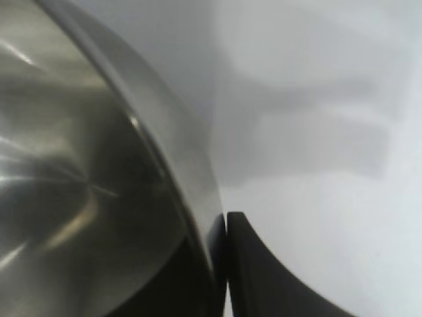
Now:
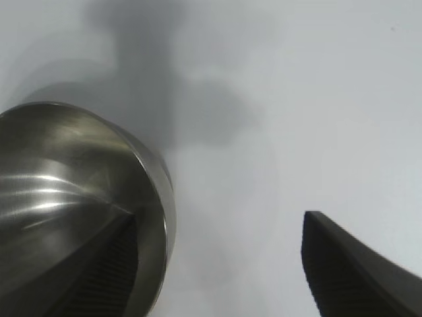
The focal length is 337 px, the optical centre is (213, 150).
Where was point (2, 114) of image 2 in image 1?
out of view
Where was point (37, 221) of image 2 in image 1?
out of view
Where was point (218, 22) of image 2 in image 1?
out of view
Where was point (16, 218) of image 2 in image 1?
out of view
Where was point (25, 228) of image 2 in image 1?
out of view
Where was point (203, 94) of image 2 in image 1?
out of view
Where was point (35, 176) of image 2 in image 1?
out of view
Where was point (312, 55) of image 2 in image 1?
out of view
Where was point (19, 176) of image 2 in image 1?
out of view
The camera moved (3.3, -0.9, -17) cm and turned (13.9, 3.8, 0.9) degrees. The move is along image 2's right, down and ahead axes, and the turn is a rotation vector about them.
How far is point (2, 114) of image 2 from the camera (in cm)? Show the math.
Match in image 1: out of view, so can't triangulate
Depth ≈ 26.5 cm
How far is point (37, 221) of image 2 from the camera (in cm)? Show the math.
Match in image 1: out of view, so can't triangulate
Depth ≈ 33.7 cm
